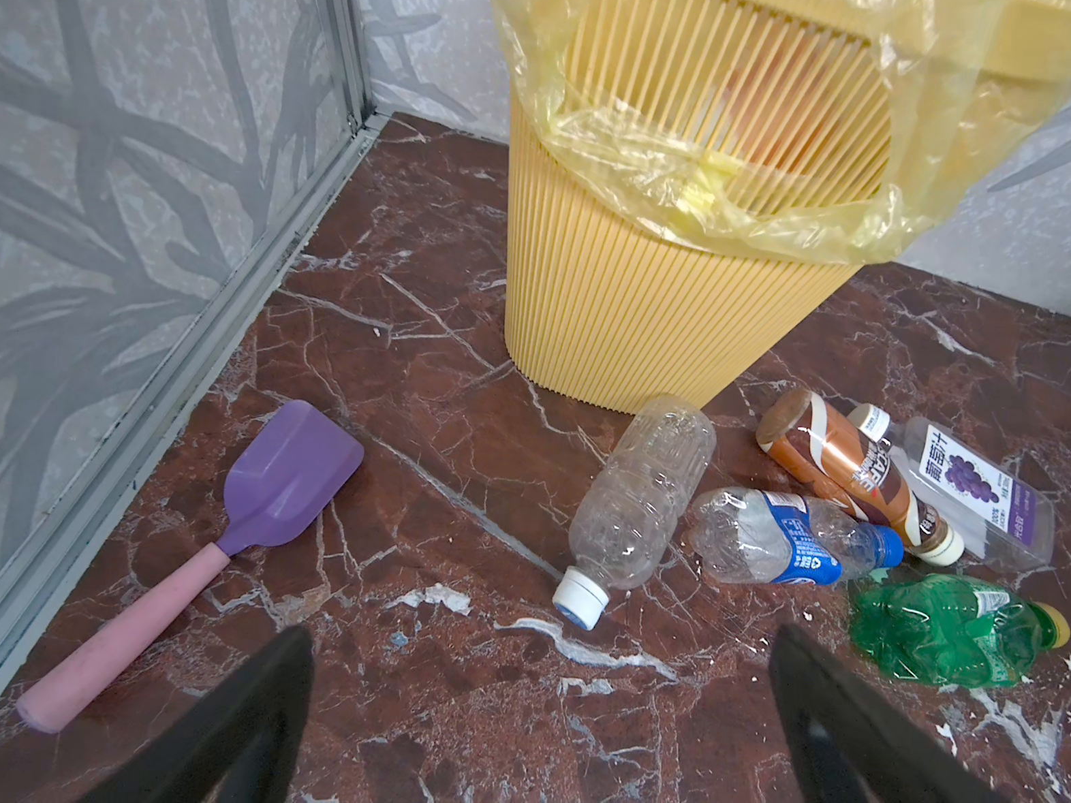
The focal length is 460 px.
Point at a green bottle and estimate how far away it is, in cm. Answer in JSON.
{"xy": [942, 630], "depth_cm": 29.9}
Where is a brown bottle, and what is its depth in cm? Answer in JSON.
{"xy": [845, 473], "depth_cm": 34.6}
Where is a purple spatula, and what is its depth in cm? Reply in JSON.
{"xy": [291, 473], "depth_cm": 31.3}
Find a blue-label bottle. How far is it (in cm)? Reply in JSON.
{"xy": [788, 534], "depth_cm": 31.6}
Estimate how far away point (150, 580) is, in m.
0.289
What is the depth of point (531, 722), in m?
0.285
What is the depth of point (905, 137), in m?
0.146
